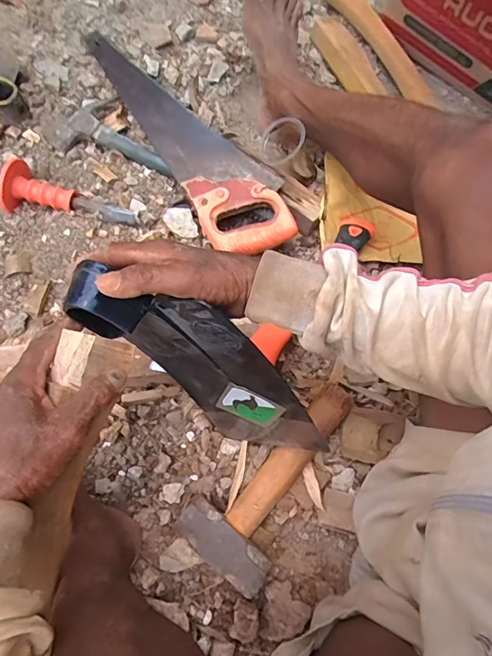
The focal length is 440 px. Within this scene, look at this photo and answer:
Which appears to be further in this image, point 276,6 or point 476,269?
point 276,6

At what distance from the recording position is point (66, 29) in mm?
740

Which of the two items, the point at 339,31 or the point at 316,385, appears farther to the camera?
the point at 339,31

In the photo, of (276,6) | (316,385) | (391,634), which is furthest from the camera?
(276,6)

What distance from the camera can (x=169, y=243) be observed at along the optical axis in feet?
1.19

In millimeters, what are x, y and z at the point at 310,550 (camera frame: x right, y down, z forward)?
(74, 255, 508)

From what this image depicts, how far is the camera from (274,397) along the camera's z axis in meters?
0.43

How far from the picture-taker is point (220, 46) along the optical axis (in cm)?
75.0

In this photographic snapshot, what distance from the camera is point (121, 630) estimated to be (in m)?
0.26

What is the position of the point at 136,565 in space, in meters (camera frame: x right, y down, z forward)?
(-0.120, 0.262, 0.489)

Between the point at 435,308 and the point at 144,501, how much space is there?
375 millimetres

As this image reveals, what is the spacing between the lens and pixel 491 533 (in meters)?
0.20

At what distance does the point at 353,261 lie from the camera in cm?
35.2

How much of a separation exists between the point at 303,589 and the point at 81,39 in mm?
874

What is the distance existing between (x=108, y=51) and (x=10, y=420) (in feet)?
2.18

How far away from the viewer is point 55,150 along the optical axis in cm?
67.2

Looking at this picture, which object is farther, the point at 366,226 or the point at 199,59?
the point at 199,59

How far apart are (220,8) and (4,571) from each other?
0.88 meters

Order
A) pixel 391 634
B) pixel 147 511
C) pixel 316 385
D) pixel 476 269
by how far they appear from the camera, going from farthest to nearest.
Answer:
pixel 316 385, pixel 147 511, pixel 476 269, pixel 391 634

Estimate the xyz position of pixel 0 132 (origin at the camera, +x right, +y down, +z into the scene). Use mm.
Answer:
(-365, -290, 658)

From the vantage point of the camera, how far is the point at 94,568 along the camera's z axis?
0.36m

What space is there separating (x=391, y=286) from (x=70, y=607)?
1.051 feet

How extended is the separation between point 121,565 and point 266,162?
55.1cm
